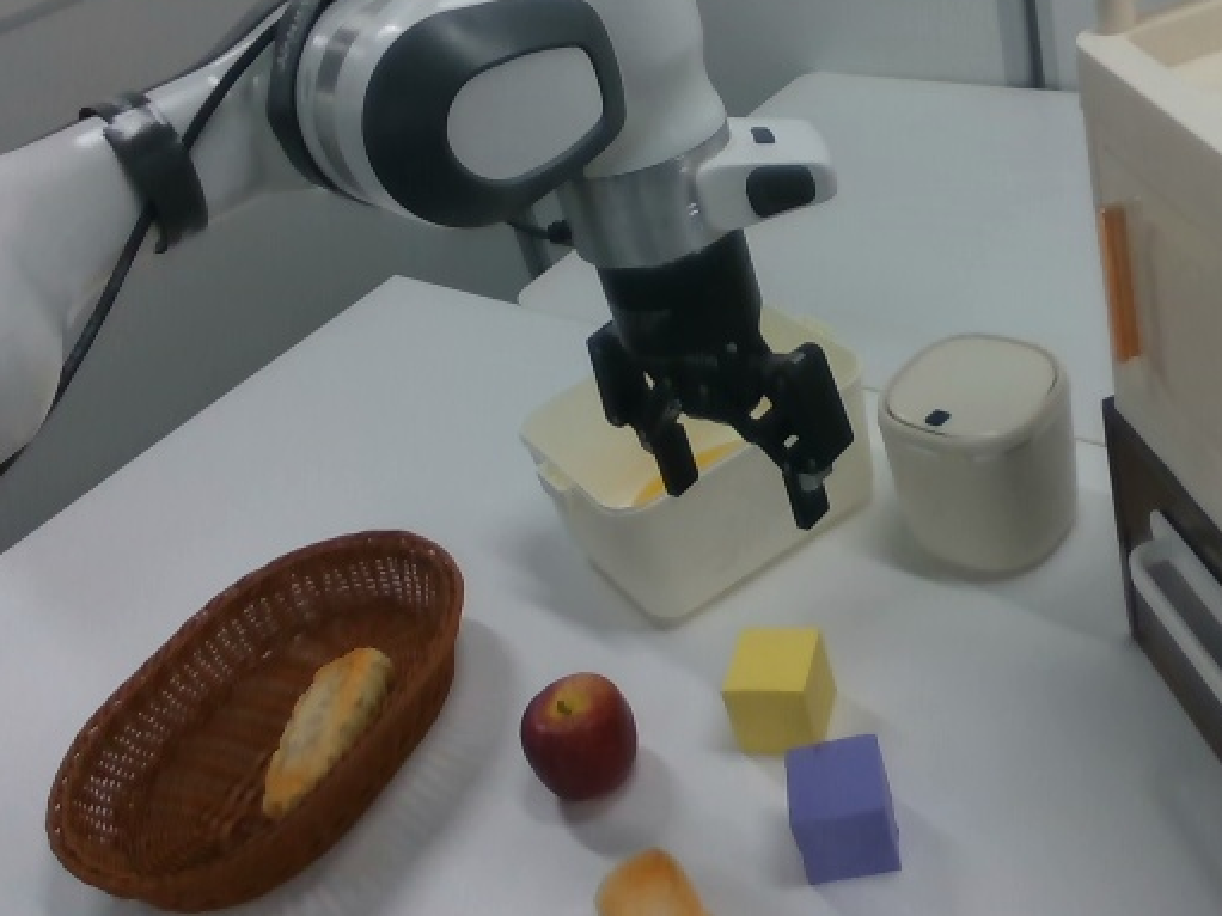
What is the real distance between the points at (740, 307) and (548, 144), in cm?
14.9
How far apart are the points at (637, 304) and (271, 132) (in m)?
0.181
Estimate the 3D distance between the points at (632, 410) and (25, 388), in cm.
35.0
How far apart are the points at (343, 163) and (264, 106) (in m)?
0.068
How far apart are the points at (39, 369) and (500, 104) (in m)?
0.194
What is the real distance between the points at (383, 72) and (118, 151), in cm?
12.8
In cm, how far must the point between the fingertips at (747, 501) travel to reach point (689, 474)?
4.4
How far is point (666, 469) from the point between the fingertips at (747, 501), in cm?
4.9
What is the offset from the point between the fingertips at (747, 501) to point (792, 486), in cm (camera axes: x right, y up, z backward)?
2.4, 1.3, 5.0
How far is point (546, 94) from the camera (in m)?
0.583
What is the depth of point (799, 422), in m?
0.704
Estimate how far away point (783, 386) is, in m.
0.695
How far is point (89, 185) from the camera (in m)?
0.592
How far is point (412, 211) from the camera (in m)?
0.587
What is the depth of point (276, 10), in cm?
65.1
